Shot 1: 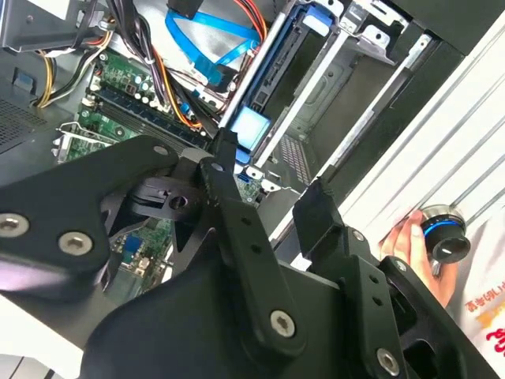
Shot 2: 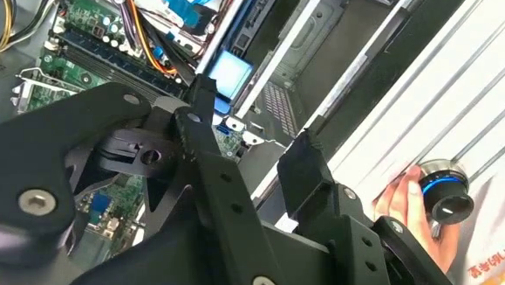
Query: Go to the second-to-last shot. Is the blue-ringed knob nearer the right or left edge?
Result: right
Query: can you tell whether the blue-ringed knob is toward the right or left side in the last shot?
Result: right
